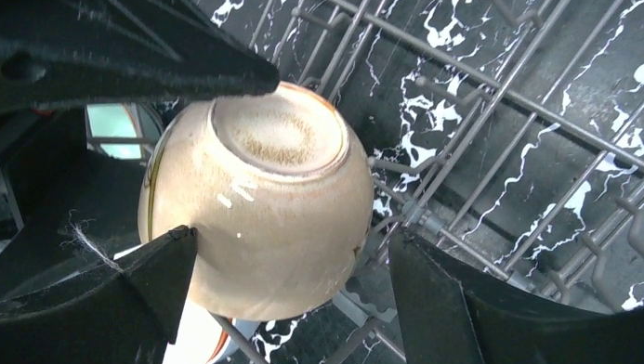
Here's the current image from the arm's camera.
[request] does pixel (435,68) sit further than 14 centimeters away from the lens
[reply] Yes
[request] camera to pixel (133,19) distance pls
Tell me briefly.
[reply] Around 12.0 centimeters.
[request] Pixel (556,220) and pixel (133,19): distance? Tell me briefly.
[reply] About 25.7 centimeters.
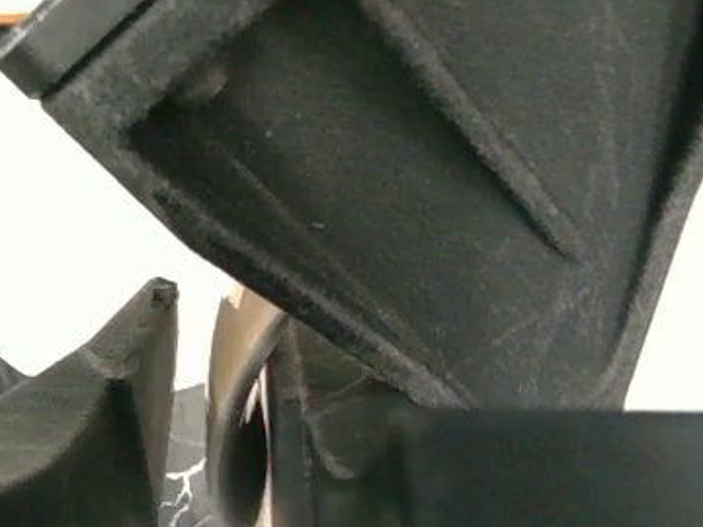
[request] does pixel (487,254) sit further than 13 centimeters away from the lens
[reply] No
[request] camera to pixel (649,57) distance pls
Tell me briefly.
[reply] Around 8.0 centimeters.
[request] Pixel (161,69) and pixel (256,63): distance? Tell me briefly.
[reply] About 1.3 centimeters.
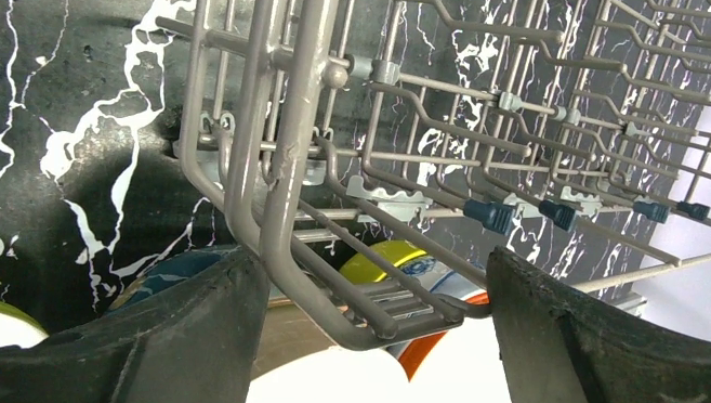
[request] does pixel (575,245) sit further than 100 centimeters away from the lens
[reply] No
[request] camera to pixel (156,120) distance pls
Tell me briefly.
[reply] Around 21.8 centimeters.
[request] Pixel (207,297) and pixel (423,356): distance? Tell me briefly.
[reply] About 15.0 centimeters.
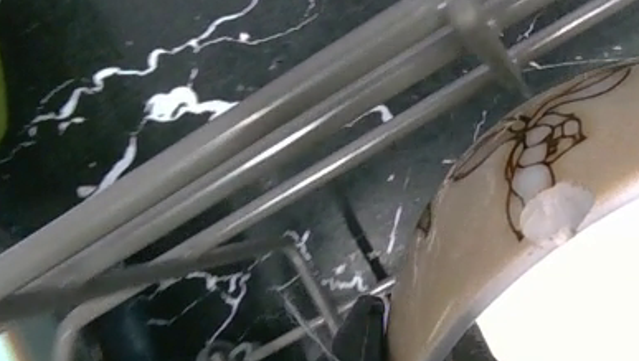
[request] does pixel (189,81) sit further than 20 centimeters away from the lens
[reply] Yes
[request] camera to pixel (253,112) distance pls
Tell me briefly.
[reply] Around 10.2 centimeters.
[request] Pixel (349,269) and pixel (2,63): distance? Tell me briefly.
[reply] About 16.0 centimeters.
